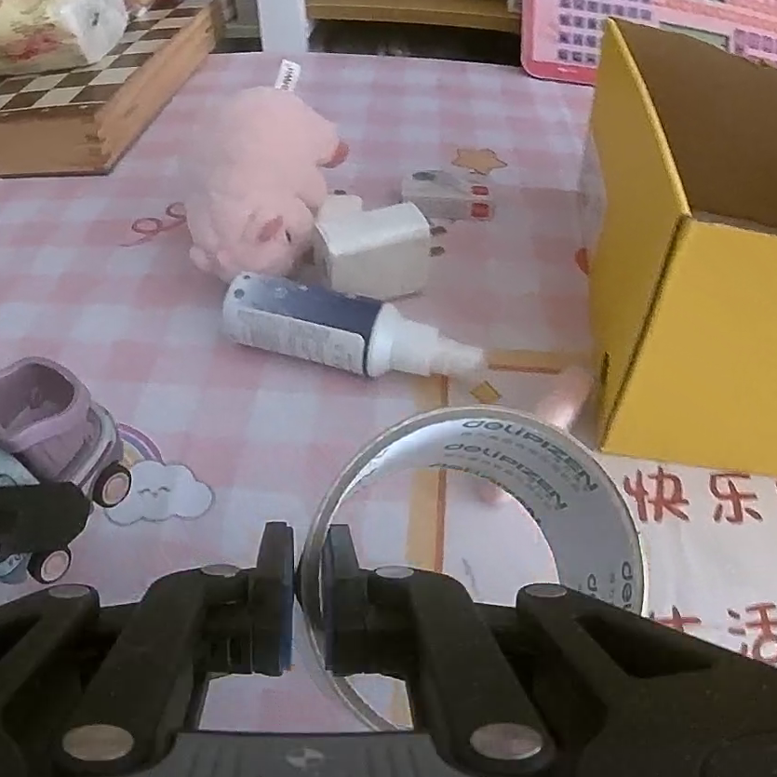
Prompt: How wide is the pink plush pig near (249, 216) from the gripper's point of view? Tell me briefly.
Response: The pink plush pig near (249, 216): about 6.5 centimetres.

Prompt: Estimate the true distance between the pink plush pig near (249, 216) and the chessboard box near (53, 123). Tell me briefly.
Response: The distance is about 20.9 centimetres.

